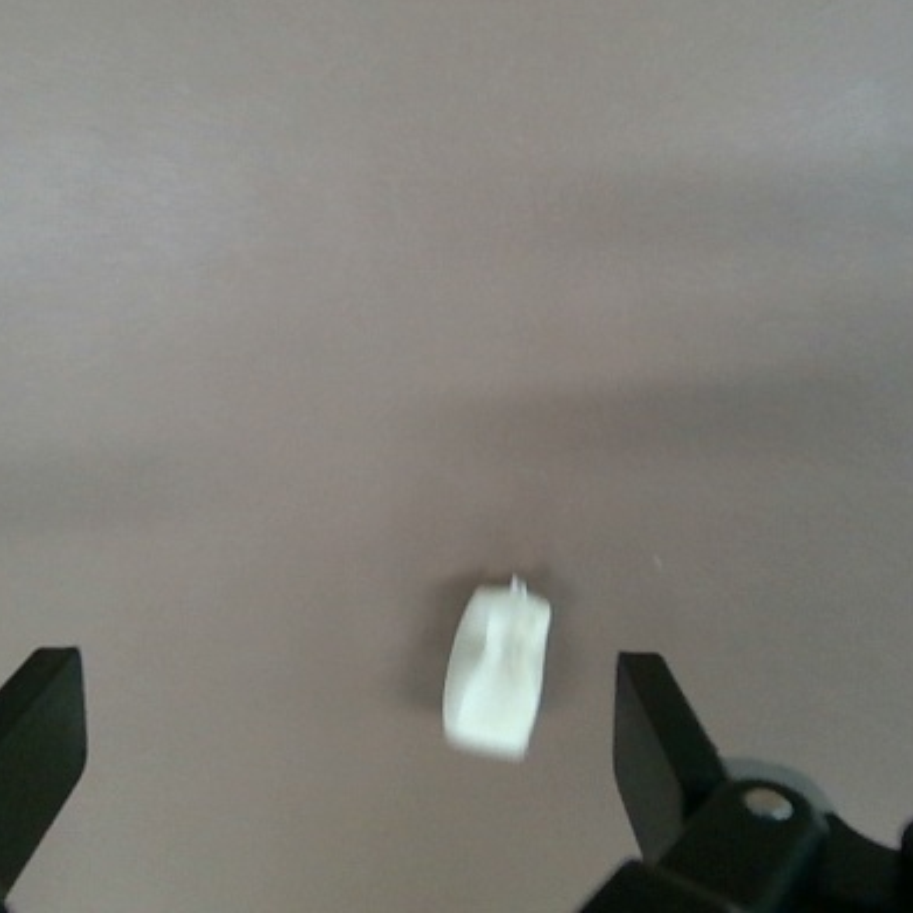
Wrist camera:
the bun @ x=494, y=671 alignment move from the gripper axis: right: 4.7 cm, down: 8.2 cm
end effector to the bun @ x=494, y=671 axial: 19.9 cm
